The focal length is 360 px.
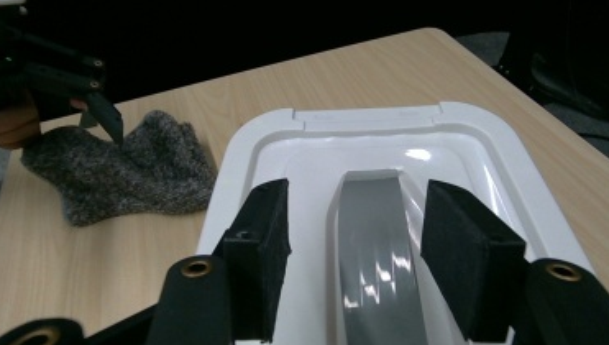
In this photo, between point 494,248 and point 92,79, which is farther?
point 92,79

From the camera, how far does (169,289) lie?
61 millimetres

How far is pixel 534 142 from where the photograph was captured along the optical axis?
0.375 metres

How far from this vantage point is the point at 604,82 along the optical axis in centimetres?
128.5

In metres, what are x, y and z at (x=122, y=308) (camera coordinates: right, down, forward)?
(-0.147, 0.110, 0.291)

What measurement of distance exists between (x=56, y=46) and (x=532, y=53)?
1611 millimetres

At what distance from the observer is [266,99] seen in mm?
464

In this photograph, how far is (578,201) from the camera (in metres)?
0.319

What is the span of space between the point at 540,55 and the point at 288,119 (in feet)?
5.170

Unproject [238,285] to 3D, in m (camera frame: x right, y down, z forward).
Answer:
(-0.013, 0.022, 0.071)

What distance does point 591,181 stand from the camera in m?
0.333

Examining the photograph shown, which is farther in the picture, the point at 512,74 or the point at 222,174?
the point at 512,74

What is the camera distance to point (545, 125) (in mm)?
390

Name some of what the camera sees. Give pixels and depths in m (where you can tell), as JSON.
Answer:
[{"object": "cloth", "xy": [130, 168], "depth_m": 0.332}, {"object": "lid", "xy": [475, 148], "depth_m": 0.218}, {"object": "grey handle", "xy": [376, 280]}]

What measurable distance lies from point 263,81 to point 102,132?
208 millimetres

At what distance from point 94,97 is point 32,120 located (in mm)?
78

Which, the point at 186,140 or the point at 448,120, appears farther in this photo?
the point at 186,140

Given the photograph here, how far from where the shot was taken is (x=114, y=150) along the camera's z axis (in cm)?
34.1
